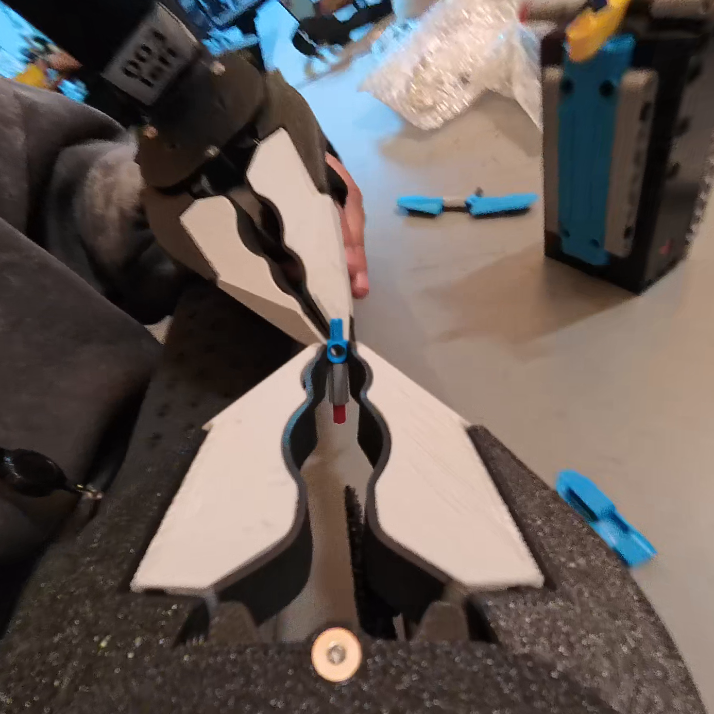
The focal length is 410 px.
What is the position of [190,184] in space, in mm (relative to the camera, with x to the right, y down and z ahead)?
(-79, -79, 199)

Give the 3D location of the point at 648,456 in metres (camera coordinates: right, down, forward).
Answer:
(0.109, 0.038, 0.158)

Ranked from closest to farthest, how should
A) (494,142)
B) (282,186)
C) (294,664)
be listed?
(294,664) < (282,186) < (494,142)

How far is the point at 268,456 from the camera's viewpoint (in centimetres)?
8.5

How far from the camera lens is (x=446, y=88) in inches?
15.09

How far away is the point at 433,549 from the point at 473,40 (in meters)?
0.443

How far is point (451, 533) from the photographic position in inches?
2.73

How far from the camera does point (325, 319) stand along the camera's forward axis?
0.164 meters

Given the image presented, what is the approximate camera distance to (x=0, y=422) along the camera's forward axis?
237 mm

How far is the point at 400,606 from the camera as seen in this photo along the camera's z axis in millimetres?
71

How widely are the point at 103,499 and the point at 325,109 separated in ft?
1.577

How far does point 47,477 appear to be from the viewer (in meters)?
0.228

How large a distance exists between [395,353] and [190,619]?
189 mm

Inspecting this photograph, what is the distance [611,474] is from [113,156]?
399 mm

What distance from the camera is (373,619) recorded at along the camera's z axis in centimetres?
15.1

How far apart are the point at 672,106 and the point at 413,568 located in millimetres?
168

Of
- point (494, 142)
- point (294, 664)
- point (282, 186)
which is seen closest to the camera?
point (294, 664)

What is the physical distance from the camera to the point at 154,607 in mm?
56

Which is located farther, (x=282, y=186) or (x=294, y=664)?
(x=282, y=186)

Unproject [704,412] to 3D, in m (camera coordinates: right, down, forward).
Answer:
(0.131, 0.022, 0.161)

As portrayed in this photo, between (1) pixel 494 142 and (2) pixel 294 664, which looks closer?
(2) pixel 294 664

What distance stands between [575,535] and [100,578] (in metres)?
0.077
